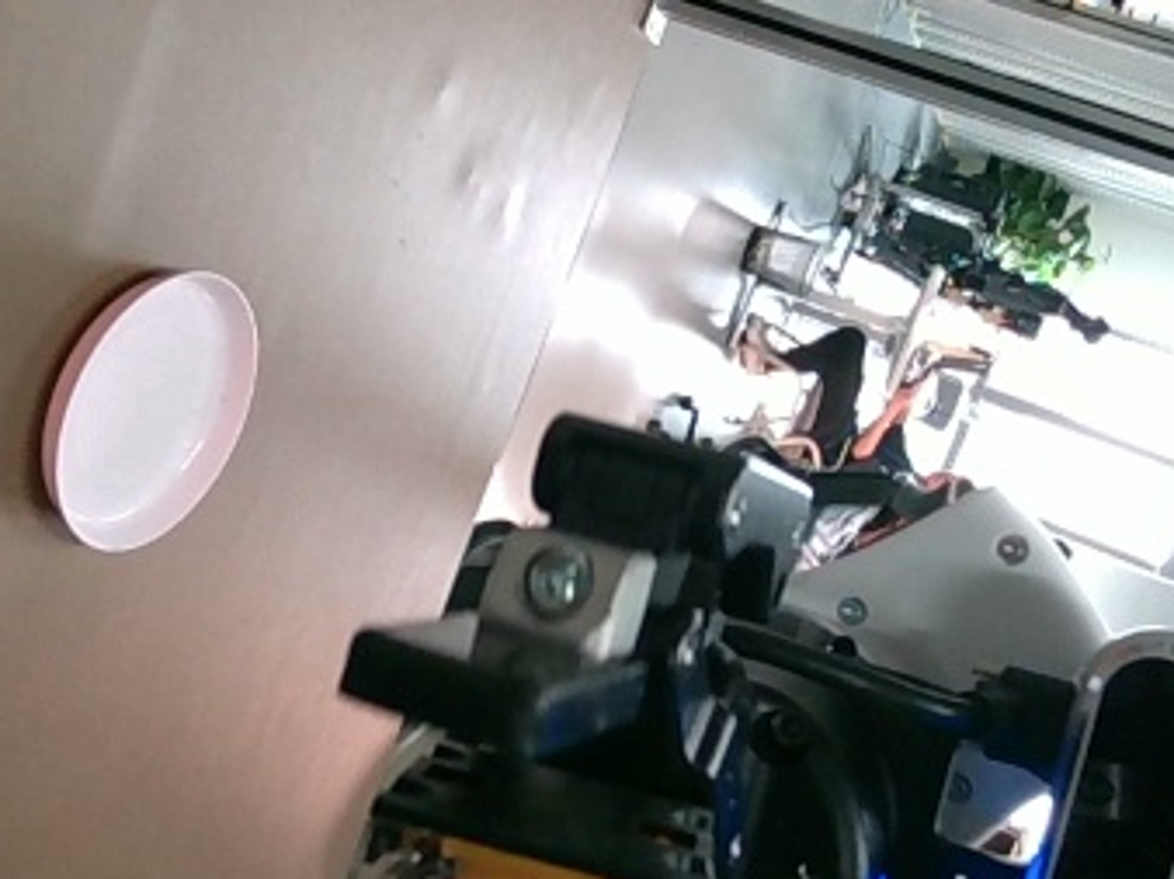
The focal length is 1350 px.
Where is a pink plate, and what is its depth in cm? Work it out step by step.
Pixel: (158, 380)
Edges: (83, 538), (215, 274)
Size in pixels = sqrt((215 - 83)**2 + (538 - 274)**2) = 295 px
Actual size ~ 18.3 cm
Depth = focal length * actual size / size in pixels = 1350 * 18.3 / 295 = 83.7 cm
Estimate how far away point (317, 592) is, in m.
1.203
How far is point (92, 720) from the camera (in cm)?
93.9
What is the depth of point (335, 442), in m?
1.127
